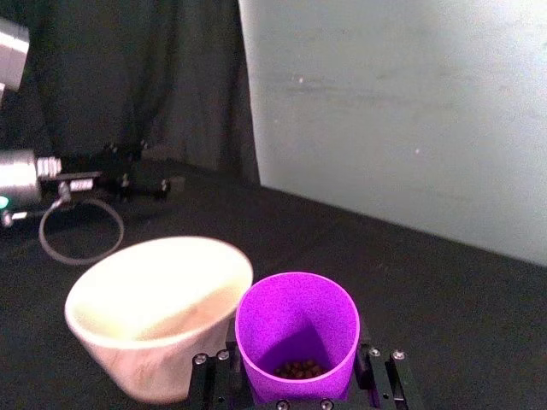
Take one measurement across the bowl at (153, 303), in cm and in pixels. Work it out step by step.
Physical size ~ 13.0 cm
Edge pixels: (107, 372), (206, 237)
Size in the image = sqrt((206 - 107)**2 + (372 - 237)**2) = 167 px
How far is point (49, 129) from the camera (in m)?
0.722
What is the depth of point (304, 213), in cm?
54.1
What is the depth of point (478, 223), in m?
0.707
